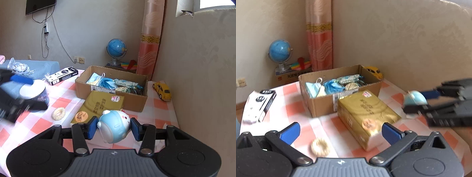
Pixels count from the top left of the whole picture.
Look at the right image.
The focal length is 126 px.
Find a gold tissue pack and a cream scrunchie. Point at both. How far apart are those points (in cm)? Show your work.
Gold tissue pack: at (368, 112), depth ≈ 26.4 cm
Cream scrunchie: at (320, 147), depth ≈ 24.9 cm
Offset in the image plane ≈ 12.7 cm
Depth offset = 26.4 - 24.9 = 1.5 cm
Straight-line distance = √(offset in the image plane² + depth offset²) = √(12.7² + 1.5²) = 12.8 cm
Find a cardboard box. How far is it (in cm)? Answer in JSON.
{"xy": [322, 103], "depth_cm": 30.9}
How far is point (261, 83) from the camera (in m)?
1.123
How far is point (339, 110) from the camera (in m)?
0.317
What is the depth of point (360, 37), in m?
0.602
